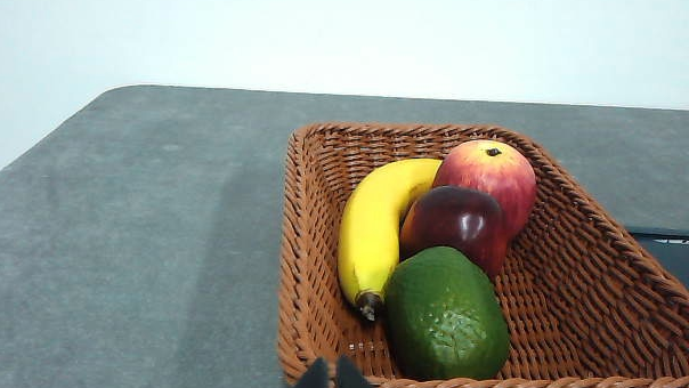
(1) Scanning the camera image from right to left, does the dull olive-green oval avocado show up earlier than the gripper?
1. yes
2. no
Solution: 1. yes
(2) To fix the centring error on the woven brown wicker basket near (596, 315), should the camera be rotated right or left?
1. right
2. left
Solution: 1. right
